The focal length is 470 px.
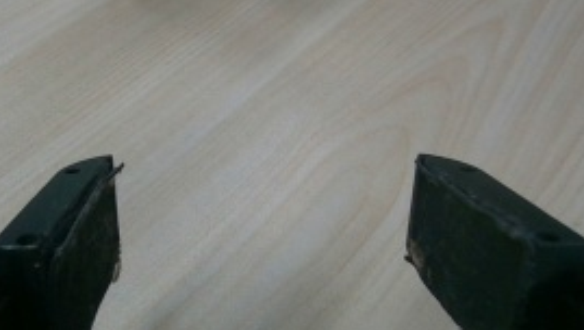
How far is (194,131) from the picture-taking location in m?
0.156

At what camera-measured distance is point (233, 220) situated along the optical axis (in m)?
0.139

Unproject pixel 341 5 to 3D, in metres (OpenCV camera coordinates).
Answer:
(0.021, -0.068, 0.202)

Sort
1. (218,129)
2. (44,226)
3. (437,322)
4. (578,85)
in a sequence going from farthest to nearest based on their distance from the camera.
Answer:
1. (578,85)
2. (218,129)
3. (437,322)
4. (44,226)

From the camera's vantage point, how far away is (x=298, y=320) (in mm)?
125

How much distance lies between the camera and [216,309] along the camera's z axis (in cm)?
12.4

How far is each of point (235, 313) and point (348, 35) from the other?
0.390 feet

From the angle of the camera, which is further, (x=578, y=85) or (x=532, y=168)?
(x=578, y=85)

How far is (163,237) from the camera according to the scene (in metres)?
0.133

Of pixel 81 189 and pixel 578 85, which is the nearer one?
pixel 81 189

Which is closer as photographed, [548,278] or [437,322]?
[548,278]

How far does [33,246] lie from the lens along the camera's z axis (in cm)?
6.2

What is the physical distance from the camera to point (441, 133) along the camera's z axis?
0.168 m

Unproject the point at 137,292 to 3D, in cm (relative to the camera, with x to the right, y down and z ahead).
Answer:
(-4.2, 3.4, 12.3)

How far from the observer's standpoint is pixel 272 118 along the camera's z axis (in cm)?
16.3

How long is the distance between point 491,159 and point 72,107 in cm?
14.2

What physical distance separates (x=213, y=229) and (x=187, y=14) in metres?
0.098

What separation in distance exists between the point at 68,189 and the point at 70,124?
8.3 cm

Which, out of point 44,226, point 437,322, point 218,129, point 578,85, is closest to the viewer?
point 44,226

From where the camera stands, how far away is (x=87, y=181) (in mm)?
82

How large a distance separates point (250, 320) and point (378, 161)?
0.218 feet

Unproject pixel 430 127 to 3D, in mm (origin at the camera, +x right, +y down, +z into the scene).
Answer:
(47, -13, 169)

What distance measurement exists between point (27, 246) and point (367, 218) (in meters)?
0.102
